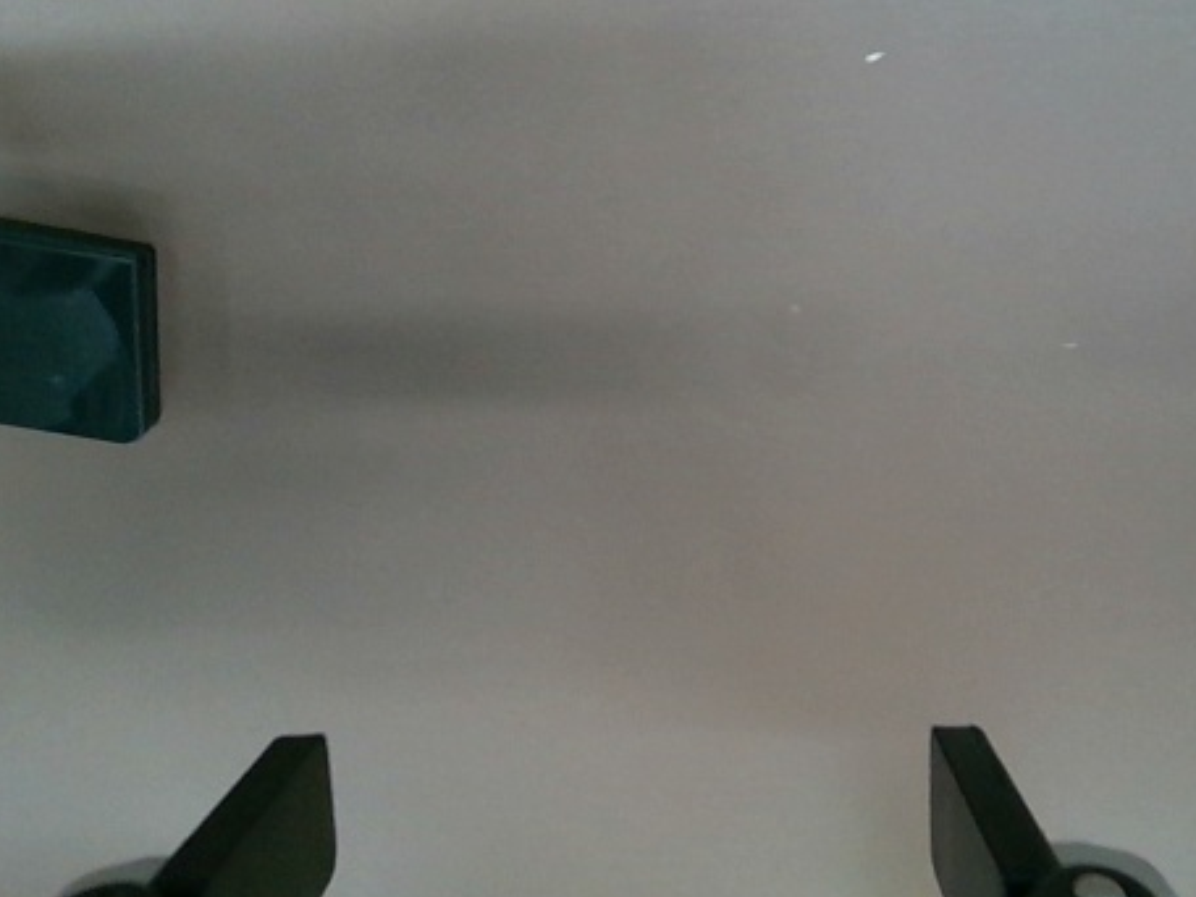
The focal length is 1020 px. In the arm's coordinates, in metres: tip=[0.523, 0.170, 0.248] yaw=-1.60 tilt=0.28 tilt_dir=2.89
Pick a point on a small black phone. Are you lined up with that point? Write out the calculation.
Small black phone: pixel (53, 326)
Where the gripper would land: (704, 288)
Gap right in the image ≈ -0.255 m
Gap up in the image ≈ -0.011 m
Image right, in the arm's axes = (cos(yaw), sin(yaw)) = (cos(-1.60), sin(-1.60)) = (-0.029, -1.000)
Image up, in the arm's axes = (-sin(yaw), cos(yaw)) = (1.000, -0.029)
Move = gap right * image right + gap up * image up = -0.255 * (-0.029, -1.000) + (-0.011) * (1.000, -0.029) = (-0.004, 0.255) m
New position = tip + move = (0.523, 0.170) + (-0.004, 0.255) = (0.519, 0.425) m
Distance to move = sqrt((-0.004)^2 + 0.255^2) = 0.255 m
Lined up (within 0.02 m)? 0.255 >= 0.02, so no
